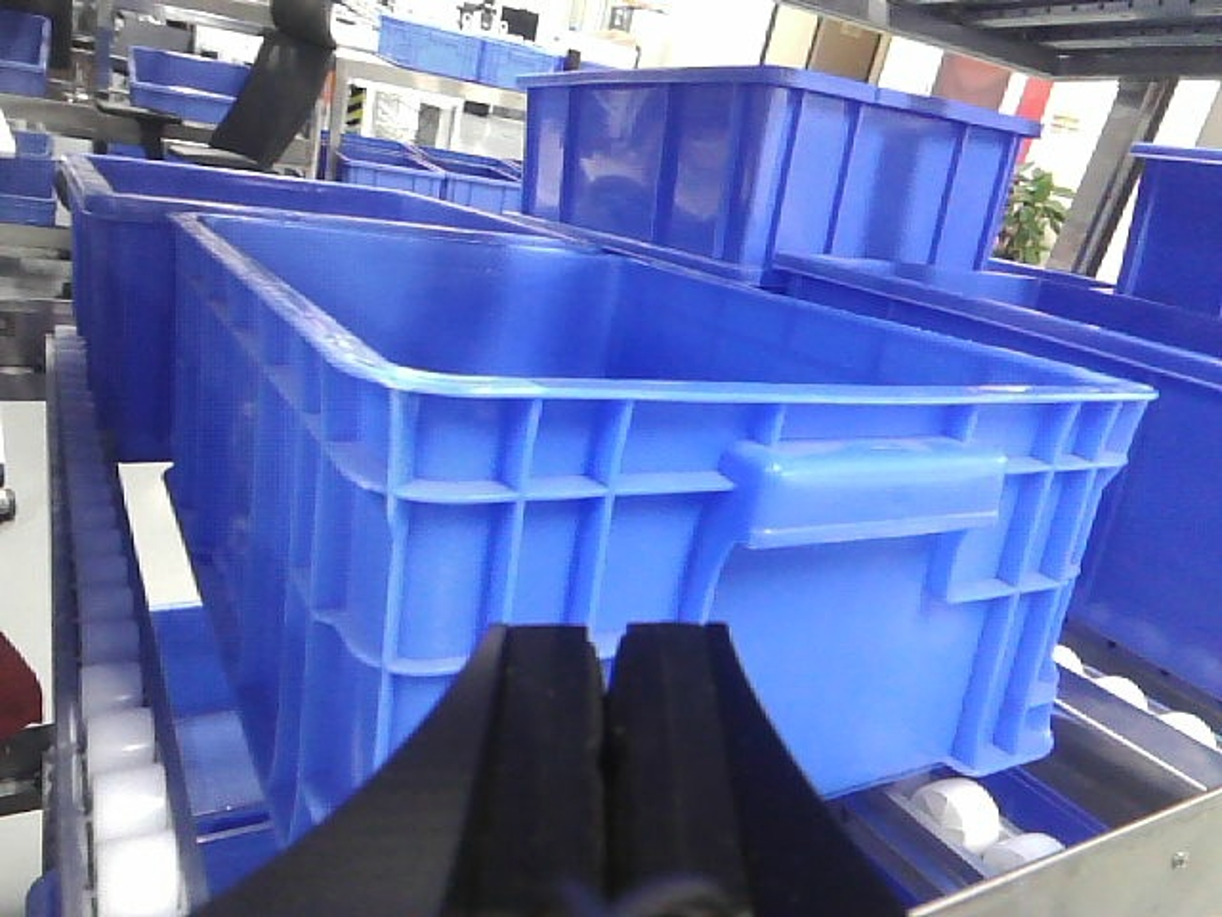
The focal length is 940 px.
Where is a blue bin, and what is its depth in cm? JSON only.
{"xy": [447, 434], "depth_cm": 21.9}
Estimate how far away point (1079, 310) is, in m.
0.885
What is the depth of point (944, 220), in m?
0.896
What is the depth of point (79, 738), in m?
0.345
